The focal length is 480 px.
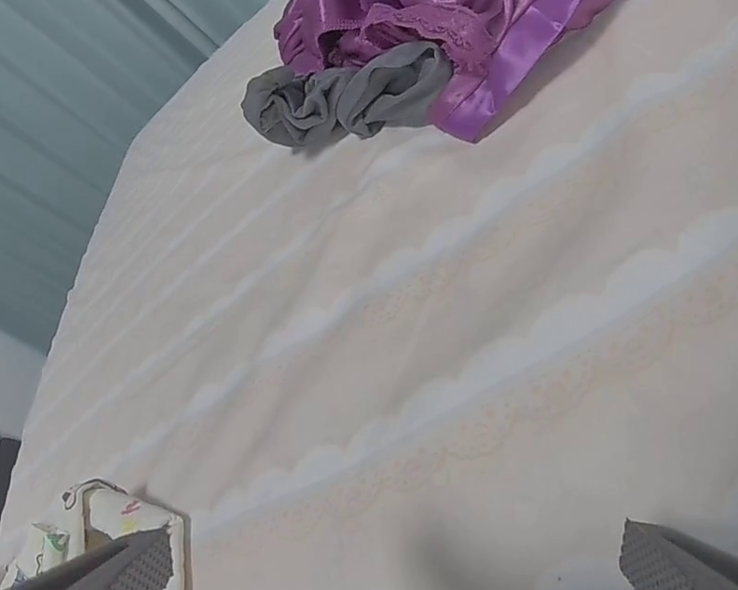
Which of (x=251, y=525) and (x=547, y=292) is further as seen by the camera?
(x=251, y=525)

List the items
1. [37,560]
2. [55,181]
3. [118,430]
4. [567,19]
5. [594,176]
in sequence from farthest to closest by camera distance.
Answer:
[55,181] → [118,430] → [37,560] → [567,19] → [594,176]

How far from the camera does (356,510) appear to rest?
169mm

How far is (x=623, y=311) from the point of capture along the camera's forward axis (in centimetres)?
14.3

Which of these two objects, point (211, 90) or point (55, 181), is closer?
point (211, 90)

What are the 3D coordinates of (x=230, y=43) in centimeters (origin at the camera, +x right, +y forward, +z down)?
(-33.3, 105.8, -60.2)

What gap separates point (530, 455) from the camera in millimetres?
139

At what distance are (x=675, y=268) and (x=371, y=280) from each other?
135 millimetres

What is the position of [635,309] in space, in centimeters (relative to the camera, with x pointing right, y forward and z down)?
(8.4, 14.0, 0.4)

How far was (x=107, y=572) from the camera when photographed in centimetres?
6.8

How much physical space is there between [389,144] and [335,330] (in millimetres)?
128

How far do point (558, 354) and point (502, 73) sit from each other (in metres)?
0.150

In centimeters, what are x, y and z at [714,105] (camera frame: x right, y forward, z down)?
(13.4, 15.5, -7.4)

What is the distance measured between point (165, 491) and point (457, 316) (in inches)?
7.76

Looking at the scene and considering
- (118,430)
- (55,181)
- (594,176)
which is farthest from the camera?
(55,181)

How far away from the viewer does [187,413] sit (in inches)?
11.08

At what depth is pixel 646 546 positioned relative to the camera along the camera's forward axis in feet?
0.261

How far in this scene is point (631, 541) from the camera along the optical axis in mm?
86

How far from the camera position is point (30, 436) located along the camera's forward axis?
0.520 metres

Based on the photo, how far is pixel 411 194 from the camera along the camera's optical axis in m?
0.247

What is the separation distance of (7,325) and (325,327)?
2.332 m

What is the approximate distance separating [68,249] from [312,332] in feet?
6.409

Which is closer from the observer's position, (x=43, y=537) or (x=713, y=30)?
(x=713, y=30)
